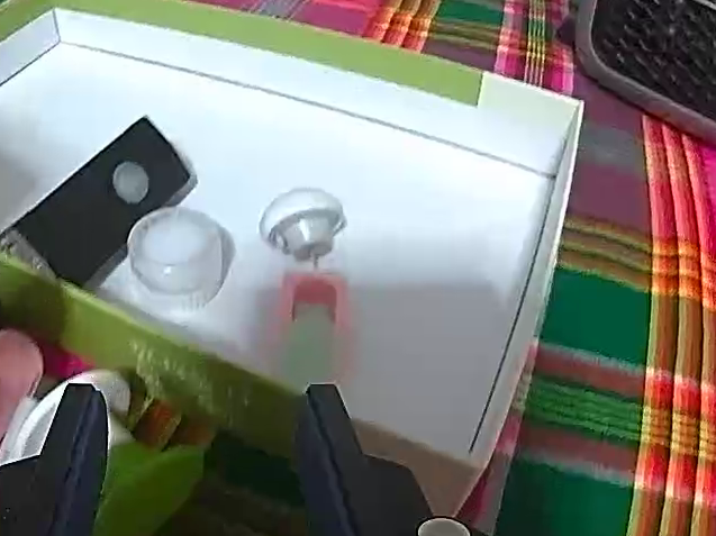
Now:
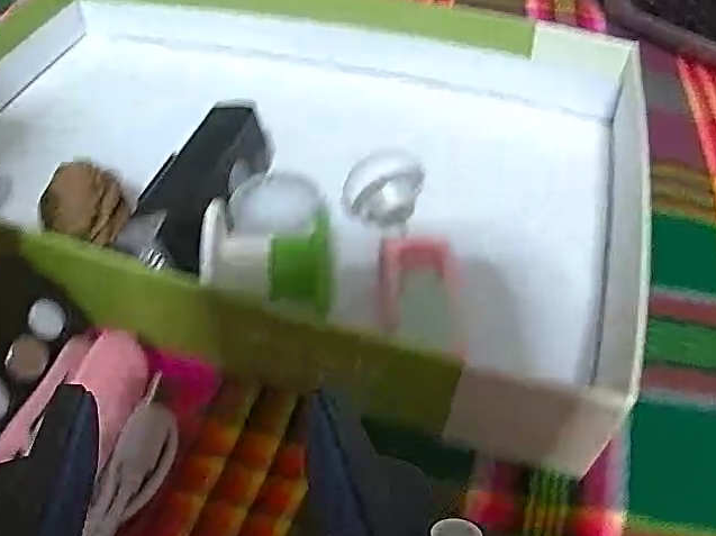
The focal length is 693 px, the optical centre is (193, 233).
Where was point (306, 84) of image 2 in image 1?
[256, 112]
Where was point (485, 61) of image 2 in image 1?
[432, 106]
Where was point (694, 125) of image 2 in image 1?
[645, 186]
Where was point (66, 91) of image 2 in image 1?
[28, 99]
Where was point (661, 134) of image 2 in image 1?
[607, 193]
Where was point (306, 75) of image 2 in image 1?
[258, 103]
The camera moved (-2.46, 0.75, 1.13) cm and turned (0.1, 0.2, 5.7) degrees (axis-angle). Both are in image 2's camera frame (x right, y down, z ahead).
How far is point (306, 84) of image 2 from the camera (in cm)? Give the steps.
Same point in image 1: (256, 112)
Lens distortion: small
With the camera's turn undone = (256, 112) rotated by (-0.1, -0.2, -5.7) degrees = (241, 108)
Disparity in x = 241 - 306 = -65 px
Pixels from centre = 241 - 193 = 48 px
Depth = (focal length * move right - pixels from centre * move ahead) / disparity = (693 * (-2.46) - 48 * 1.13) / (-65) = (-1704.78 - 54.24) / (-65) = -1759.02 / (-65) = 27.1 cm
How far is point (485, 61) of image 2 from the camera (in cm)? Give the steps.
Same point in image 1: (432, 106)
Lens distortion: too large to triangulate
Depth: about 23.4 cm
